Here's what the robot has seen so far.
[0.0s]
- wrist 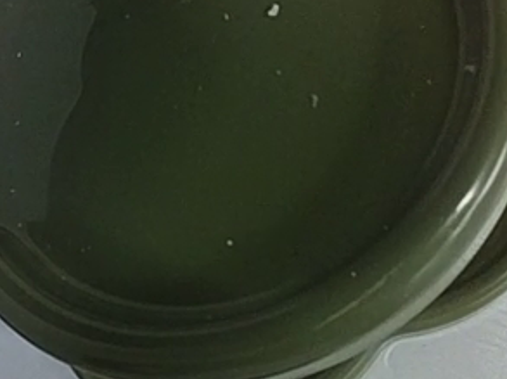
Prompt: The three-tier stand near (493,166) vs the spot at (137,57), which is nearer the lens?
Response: three-tier stand near (493,166)

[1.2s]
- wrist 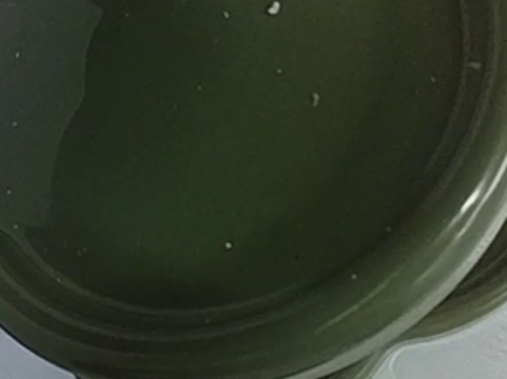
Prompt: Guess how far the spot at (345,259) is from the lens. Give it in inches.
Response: 3.7

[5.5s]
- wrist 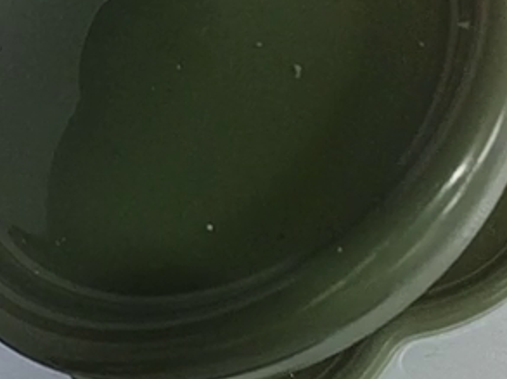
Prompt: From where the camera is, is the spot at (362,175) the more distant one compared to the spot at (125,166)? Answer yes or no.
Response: no

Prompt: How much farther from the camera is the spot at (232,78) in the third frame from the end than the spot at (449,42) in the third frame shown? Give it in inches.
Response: 1.2

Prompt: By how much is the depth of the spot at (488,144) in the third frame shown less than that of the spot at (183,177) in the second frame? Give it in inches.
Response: 1.5

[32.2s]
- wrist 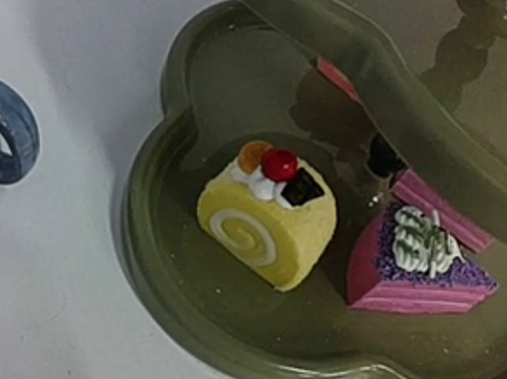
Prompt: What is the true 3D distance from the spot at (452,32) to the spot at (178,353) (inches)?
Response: 6.8

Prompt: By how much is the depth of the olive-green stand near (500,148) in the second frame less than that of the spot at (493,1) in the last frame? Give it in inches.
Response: 5.3

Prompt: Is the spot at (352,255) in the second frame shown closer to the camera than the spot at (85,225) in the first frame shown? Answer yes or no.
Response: yes

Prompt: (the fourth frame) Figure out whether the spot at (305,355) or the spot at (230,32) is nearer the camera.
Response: spot at (305,355)

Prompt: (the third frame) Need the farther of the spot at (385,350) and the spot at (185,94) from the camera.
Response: spot at (385,350)

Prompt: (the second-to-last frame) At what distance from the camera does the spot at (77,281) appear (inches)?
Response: 4.1

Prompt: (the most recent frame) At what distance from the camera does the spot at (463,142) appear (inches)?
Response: 5.9

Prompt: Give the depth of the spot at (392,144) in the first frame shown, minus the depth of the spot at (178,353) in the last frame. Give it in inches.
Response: -5.6

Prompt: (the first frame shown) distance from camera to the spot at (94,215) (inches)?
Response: 4.9

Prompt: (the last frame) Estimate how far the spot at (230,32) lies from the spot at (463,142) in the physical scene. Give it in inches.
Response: 9.3

